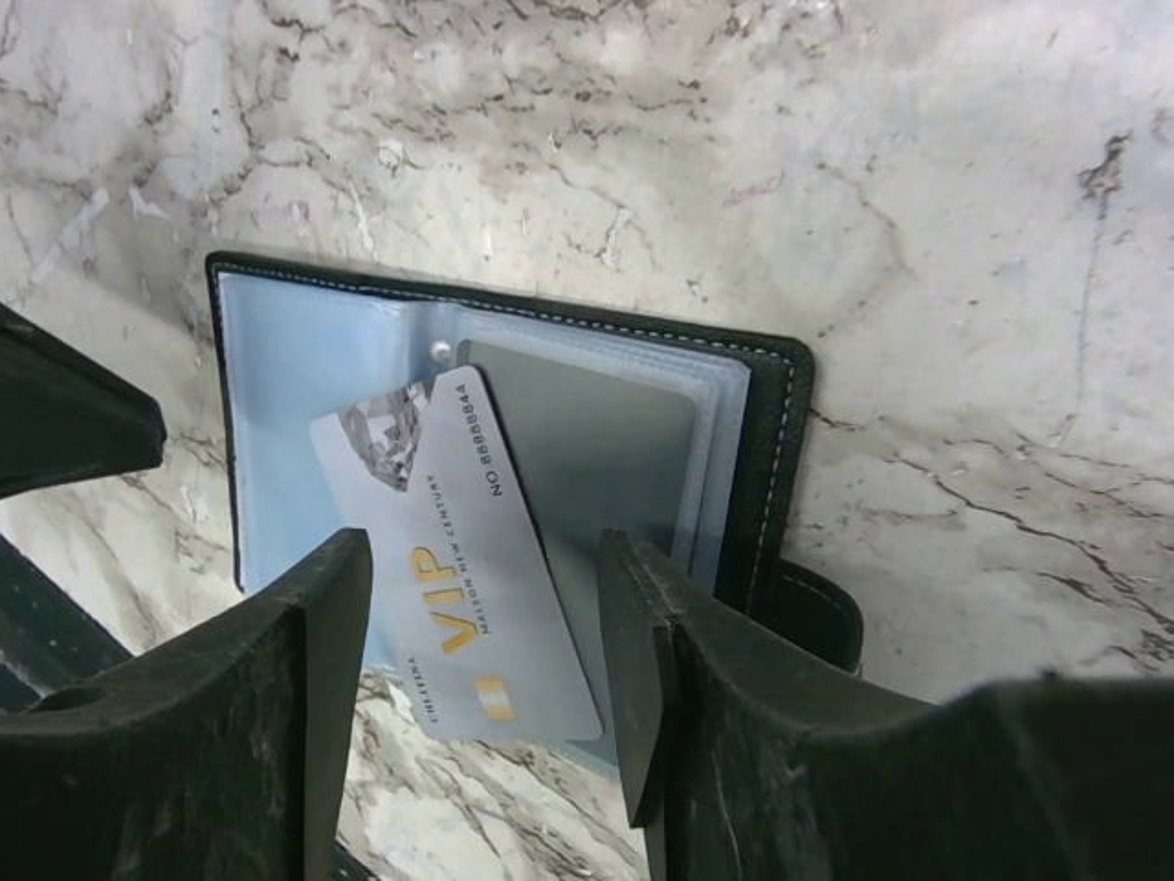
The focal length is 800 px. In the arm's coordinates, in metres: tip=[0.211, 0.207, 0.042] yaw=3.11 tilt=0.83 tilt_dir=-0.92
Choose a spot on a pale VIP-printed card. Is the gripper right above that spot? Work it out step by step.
Pale VIP-printed card: pixel (411, 448)
Where the gripper would land: (545, 512)
Error right in the picture ≈ -0.033 m
Error up in the picture ≈ 0.009 m
Picture right, in the arm's axes = (cos(yaw), sin(yaw)) = (cos(3.11), sin(3.11)) = (-1.000, 0.032)
Picture up, in the arm's axes = (-sin(yaw), cos(yaw)) = (-0.032, -1.000)
Move = error right × picture right + error up × picture up = -0.033 × (-1.000, 0.032) + 0.009 × (-0.032, -1.000) = (0.033, -0.010) m
Goal = tip + move = (0.211, 0.207) + (0.033, -0.010) = (0.244, 0.197) m
Length of the move = √(0.033² + (-0.010)²) = 0.034 m
Lined up (within 0.02 m)? 0.034 ≥ 0.02, so no
